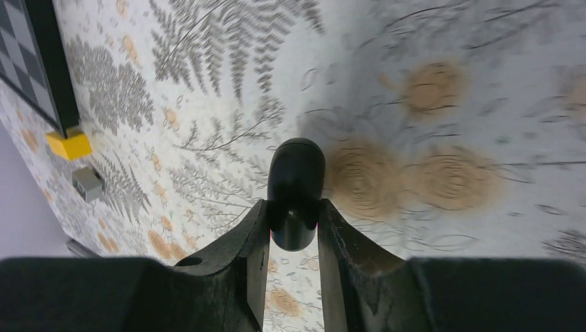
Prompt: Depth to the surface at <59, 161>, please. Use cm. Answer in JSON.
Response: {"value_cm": 45.0}

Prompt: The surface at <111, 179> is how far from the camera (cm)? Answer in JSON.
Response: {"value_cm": 35.2}

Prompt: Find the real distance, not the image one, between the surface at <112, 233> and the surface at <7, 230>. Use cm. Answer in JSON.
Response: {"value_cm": 38.6}

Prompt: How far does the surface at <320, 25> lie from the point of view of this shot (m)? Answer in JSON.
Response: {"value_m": 0.129}

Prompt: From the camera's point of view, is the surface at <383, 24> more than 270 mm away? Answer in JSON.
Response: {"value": false}

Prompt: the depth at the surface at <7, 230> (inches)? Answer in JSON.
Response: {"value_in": 24.6}

